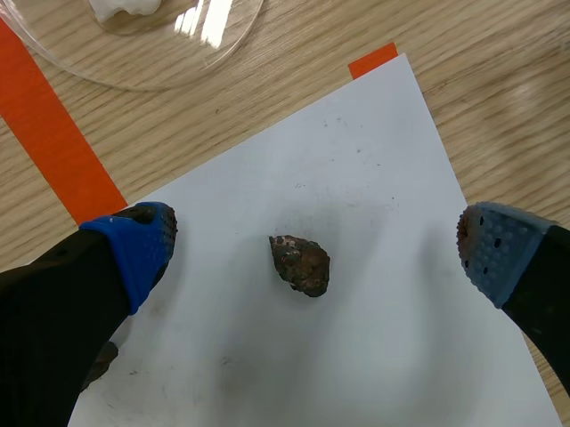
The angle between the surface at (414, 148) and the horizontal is 0 deg.
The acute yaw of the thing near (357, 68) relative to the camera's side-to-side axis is 27 deg.
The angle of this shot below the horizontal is 79 deg.
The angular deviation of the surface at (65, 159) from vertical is 90 deg.
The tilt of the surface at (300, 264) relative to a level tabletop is 21 deg.
